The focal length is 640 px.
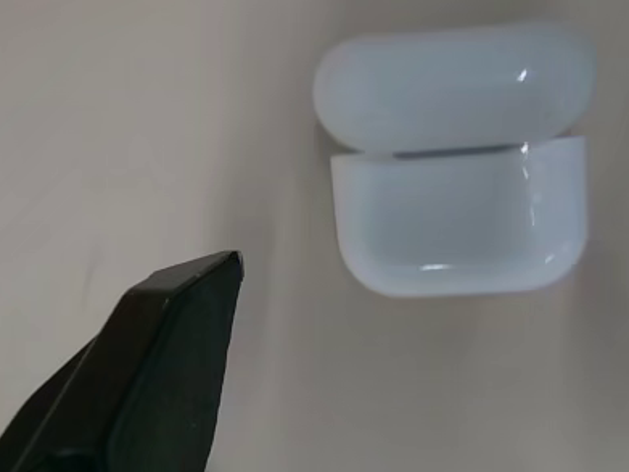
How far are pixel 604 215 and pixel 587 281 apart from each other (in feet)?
0.04

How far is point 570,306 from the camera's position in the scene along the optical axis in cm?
11.5

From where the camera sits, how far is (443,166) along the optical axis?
118 mm

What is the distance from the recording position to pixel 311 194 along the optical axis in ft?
0.42

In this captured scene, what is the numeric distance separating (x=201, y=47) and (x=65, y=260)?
0.180ft

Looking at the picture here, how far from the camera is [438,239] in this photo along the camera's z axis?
0.12m

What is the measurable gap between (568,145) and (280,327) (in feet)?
0.22

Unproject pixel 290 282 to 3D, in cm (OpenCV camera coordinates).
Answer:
(-0.5, 1.0, 13.1)

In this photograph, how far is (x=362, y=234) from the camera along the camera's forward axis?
0.12m

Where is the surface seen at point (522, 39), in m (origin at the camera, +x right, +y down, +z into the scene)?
(0.038, -0.036, 0.114)

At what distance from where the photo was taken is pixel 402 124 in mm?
120

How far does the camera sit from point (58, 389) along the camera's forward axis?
6.9 centimetres

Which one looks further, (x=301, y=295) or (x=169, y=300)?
(x=301, y=295)

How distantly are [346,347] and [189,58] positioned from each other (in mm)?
68

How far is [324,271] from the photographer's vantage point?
0.424ft

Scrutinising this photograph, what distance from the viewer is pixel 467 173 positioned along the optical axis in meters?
0.12

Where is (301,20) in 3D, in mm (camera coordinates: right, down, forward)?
(-2, -43, 128)

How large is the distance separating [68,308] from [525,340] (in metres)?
0.10

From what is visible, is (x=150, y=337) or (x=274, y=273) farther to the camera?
(x=274, y=273)

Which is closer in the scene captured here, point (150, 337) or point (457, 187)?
point (150, 337)

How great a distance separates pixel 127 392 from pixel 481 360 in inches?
3.00
